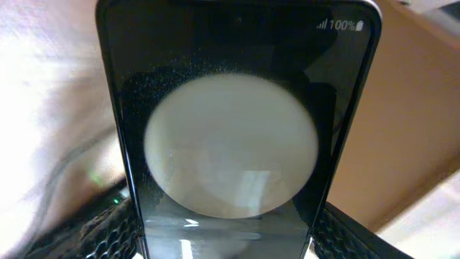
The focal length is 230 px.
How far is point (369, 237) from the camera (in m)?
0.066
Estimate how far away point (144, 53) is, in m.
0.065
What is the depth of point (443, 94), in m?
0.720
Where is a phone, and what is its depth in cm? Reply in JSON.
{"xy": [237, 74], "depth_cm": 6.7}
